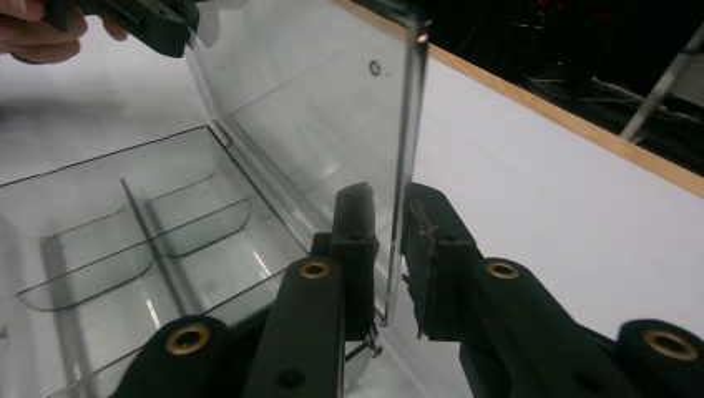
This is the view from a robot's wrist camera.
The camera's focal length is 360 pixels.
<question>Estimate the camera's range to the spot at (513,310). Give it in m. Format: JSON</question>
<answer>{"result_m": 0.061}</answer>
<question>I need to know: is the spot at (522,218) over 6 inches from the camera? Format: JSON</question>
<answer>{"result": true}</answer>
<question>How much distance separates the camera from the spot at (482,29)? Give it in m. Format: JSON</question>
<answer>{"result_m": 1.563}</answer>
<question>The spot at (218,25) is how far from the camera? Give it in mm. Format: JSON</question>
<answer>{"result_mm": 173}</answer>
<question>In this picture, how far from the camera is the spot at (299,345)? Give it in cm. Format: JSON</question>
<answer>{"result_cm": 5.3}</answer>
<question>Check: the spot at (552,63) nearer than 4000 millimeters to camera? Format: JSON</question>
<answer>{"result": true}</answer>
